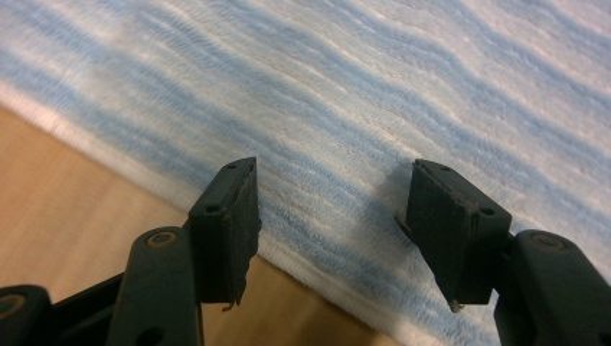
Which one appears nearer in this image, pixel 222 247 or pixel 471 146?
pixel 222 247

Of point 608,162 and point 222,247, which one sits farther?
point 608,162

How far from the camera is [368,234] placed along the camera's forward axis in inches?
4.73

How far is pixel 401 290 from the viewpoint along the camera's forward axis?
0.396 ft

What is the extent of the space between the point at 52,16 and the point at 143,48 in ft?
0.133

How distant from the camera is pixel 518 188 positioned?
121 mm

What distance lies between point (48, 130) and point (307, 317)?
12.8 cm

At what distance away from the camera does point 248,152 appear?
0.405 ft

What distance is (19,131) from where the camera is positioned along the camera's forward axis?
4.88 inches

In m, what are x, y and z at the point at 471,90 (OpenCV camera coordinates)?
(0.066, -0.032, 0.122)

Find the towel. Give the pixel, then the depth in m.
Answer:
(375, 94), 0.123 m

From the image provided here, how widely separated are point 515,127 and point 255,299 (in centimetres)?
12.2

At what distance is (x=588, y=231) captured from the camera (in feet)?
0.394

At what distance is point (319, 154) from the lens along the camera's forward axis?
122 millimetres

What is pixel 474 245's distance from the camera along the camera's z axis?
0.071 m

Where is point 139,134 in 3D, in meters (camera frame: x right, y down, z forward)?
(-0.065, -0.015, 0.122)

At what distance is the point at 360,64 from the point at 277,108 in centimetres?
3.8
